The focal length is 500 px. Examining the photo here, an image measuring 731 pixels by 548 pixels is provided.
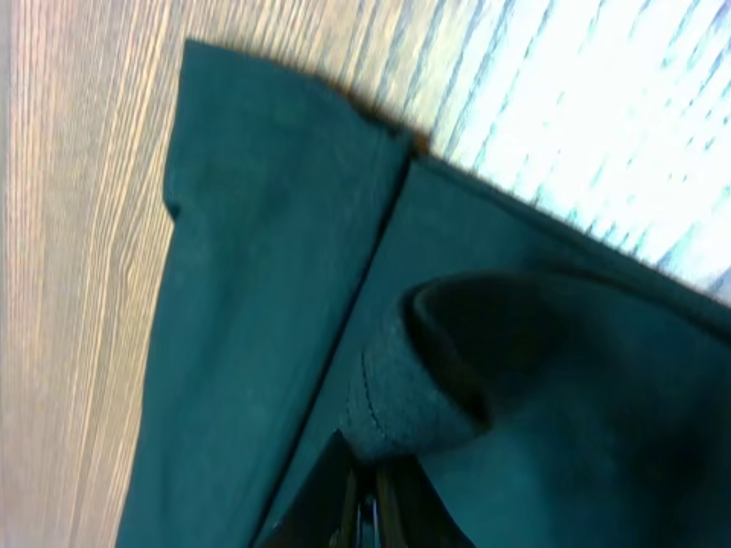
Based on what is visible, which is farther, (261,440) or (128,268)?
(128,268)

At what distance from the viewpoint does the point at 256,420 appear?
8.35 inches

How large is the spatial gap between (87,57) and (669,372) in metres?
0.299

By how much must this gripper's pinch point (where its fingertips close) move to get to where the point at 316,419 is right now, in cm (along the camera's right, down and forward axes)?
(-2.0, 2.4, 10.3)

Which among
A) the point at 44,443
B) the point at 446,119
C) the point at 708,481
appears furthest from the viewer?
the point at 44,443

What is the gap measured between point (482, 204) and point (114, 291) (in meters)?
0.232

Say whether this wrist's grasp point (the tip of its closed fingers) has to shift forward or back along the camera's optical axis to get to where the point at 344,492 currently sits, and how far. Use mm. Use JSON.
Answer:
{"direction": "back", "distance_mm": 28}

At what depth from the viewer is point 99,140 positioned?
0.269 metres

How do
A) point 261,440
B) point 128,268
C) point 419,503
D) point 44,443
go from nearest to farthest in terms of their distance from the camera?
1. point 419,503
2. point 261,440
3. point 128,268
4. point 44,443

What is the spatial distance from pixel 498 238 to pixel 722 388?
0.210ft

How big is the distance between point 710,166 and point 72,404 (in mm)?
396

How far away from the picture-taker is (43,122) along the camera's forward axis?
30.7 cm

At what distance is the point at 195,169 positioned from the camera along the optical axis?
0.685 feet

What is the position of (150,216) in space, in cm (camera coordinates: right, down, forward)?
(-10.9, -2.9, 25.0)

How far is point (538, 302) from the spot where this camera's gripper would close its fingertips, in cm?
6.4

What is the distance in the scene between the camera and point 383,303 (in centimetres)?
16.9

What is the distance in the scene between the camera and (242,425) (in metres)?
0.219

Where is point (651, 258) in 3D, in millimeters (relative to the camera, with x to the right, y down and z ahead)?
(69, -4, 119)

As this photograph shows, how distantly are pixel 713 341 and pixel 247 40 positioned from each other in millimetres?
181

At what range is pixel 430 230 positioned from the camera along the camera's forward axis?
154 millimetres

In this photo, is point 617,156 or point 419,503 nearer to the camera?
point 419,503

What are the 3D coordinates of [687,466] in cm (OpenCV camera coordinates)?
(8.0, 4.8, 12.2)

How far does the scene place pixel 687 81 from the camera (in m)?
0.109

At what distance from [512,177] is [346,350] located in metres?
0.086

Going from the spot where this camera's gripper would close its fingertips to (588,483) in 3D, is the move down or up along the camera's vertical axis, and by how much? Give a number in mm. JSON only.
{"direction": "down", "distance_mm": 24}

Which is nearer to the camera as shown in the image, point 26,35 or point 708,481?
point 708,481

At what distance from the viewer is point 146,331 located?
0.271 meters
